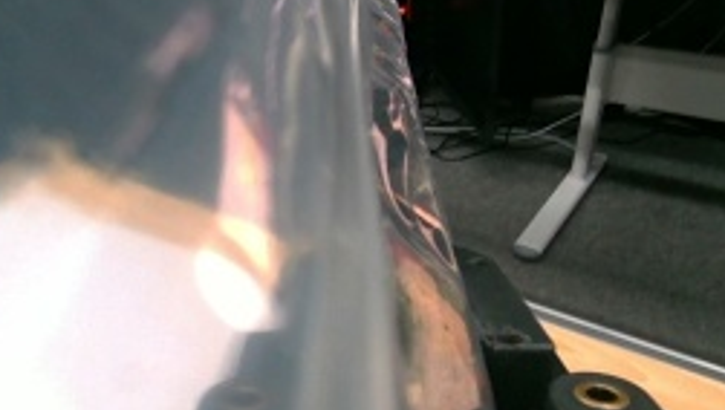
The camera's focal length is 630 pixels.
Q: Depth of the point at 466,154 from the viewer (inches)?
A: 75.3 inches
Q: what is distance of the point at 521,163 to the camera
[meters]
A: 1.856 meters
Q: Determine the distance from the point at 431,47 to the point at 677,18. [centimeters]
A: 74.9 centimeters
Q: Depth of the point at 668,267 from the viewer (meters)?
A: 1.456 meters
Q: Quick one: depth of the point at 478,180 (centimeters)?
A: 179.4 centimeters
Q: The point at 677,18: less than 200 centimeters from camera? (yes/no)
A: yes
